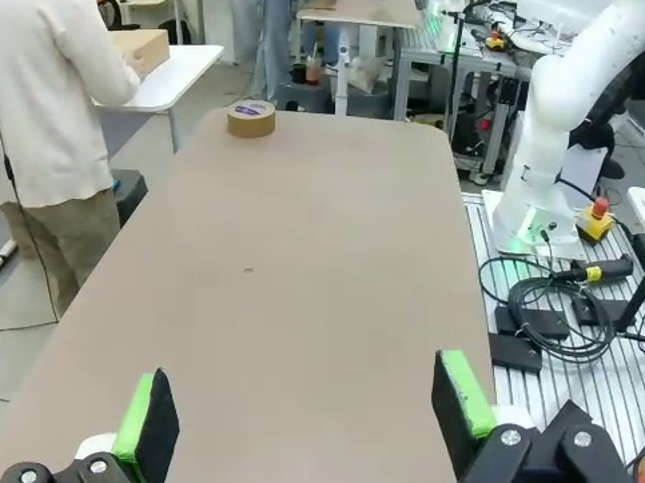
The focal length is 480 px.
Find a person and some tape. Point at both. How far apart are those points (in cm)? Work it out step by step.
Person: at (48, 90), depth ≈ 98.7 cm
Tape: at (250, 118), depth ≈ 105.1 cm
Gap across the image ≈ 45.6 cm
Depth gap = 105.1 − 98.7 = 6.4 cm
Distance = √(gap across the image² + depth gap²) = √(45.6² + 6.4²) = 46.0 cm
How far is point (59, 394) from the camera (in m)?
0.558
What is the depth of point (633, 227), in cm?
213.2
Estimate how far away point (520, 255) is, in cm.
94.6
